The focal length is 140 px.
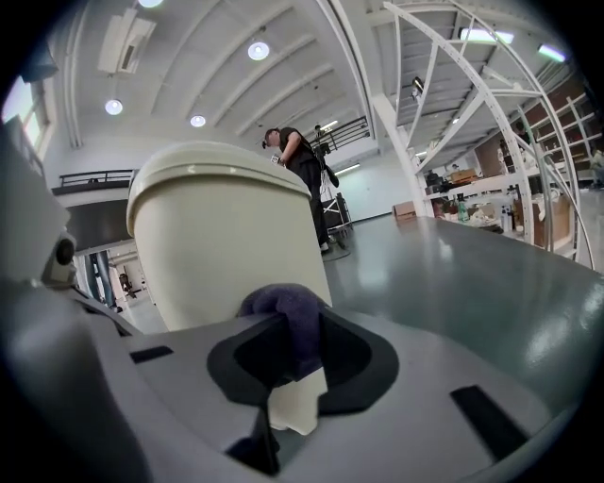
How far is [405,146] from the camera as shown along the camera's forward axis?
1782 millimetres

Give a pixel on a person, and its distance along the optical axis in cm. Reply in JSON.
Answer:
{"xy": [300, 165], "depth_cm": 138.0}

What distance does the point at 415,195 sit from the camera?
1.89 meters

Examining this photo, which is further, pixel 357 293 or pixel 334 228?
pixel 334 228

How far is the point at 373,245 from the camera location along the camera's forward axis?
123.8cm

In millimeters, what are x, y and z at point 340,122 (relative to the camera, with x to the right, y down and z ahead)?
(1899, -5673, 5837)

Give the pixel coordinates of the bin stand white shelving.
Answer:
(480, 92)

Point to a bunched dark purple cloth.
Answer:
(303, 325)

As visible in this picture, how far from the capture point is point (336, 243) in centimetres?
193.4

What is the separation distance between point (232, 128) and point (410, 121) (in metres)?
6.92

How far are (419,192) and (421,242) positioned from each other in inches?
60.60

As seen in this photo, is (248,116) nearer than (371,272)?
No

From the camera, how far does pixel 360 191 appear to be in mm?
5421

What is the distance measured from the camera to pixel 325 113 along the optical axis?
5641 mm

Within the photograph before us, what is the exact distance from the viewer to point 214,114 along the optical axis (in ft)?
13.77

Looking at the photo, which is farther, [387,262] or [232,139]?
[232,139]

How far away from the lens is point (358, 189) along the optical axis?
546.0cm

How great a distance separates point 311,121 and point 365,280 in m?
8.08

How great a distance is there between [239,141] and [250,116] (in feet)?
4.85

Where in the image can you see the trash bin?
(223,241)

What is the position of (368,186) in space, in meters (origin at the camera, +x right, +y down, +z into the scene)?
(2.661, -2.007, 5.230)
